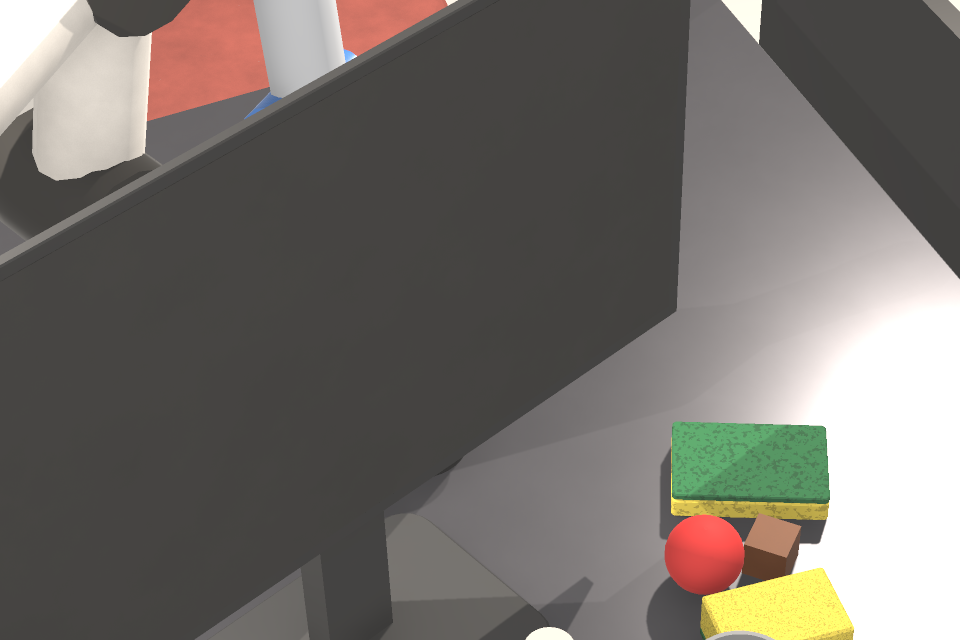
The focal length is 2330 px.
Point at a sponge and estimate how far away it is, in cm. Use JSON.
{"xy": [749, 470], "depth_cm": 171.9}
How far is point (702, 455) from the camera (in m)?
1.731
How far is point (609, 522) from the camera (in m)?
1.719
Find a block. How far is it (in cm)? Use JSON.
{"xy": [771, 548], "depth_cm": 165.5}
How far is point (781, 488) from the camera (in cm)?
170.5
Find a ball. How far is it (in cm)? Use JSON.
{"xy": [704, 554], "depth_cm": 162.9}
